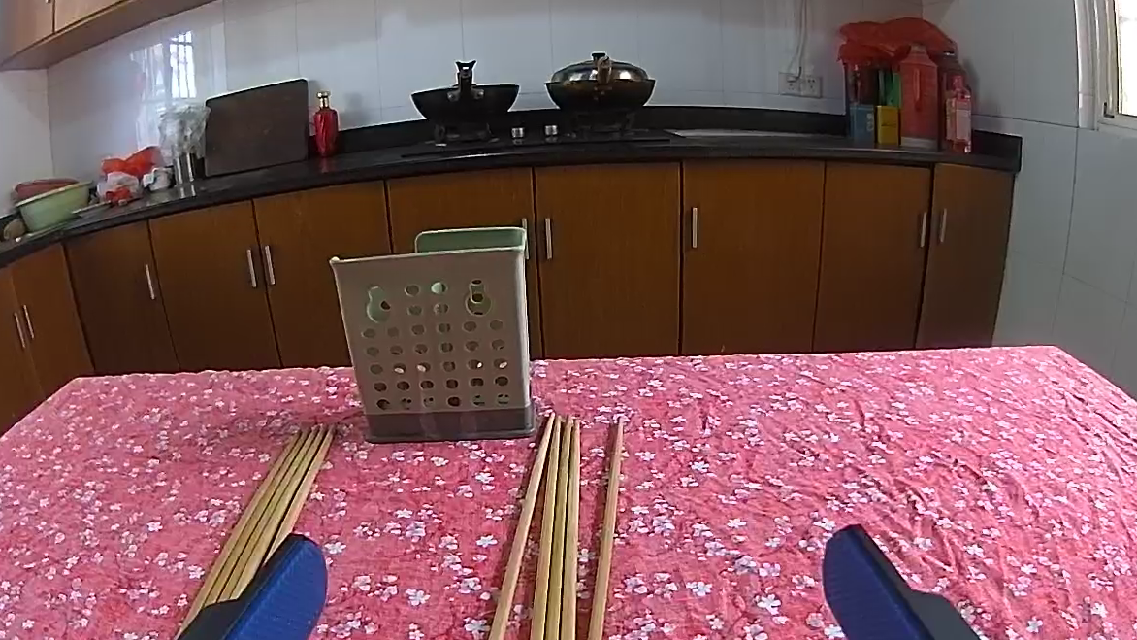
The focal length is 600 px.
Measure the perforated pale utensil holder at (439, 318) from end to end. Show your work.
Real size ≈ 15.7 cm
Edge pixels: (427, 232), (438, 440)
Size in the image = sqrt((438 - 427)^2 + (440 - 232)^2) = 208 px
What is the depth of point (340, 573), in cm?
30.6
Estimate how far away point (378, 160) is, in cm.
150.8
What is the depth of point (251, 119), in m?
1.767
